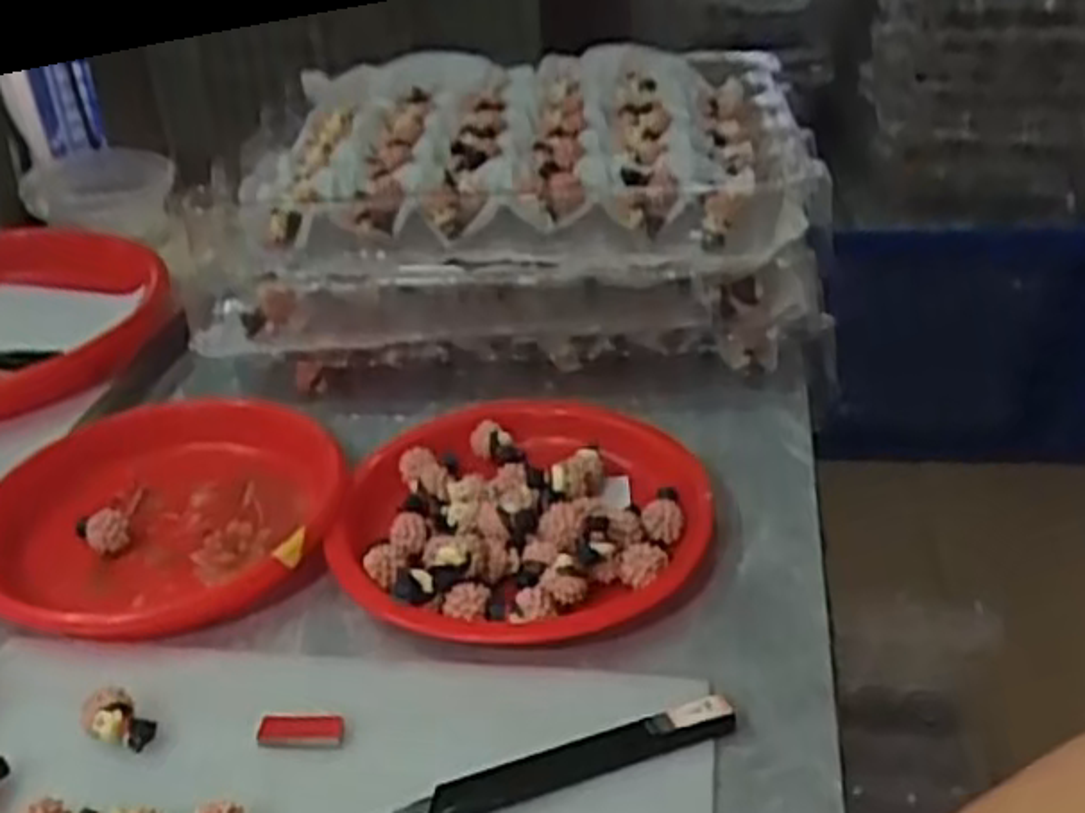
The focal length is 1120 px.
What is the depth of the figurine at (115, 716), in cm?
43.8
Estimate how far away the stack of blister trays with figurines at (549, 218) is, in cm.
71.2
